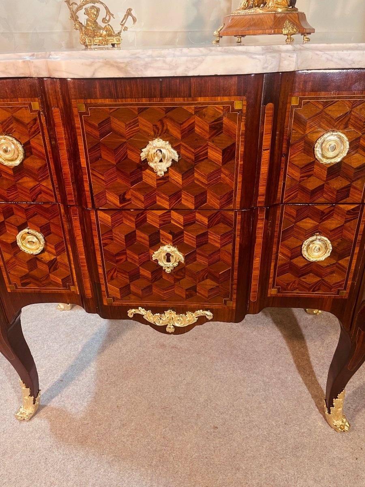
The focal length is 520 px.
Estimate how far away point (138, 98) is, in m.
1.238
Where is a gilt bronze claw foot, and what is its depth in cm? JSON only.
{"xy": [27, 404], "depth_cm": 171.4}
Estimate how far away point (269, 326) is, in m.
2.145
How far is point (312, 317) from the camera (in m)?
2.205
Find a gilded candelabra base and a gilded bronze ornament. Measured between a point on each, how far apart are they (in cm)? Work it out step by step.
Gilded candelabra base: at (265, 24), depth ≈ 144.5 cm
Gilded bronze ornament: at (170, 317), depth ≈ 148.1 cm
Gap in the image plane ≈ 85.4 cm
Depth gap = 148.1 - 144.5 = 3.6 cm
Distance = sqrt(gap in the image plane^2 + depth gap^2) = sqrt(85.4^2 + 3.6^2) = 85.5 cm
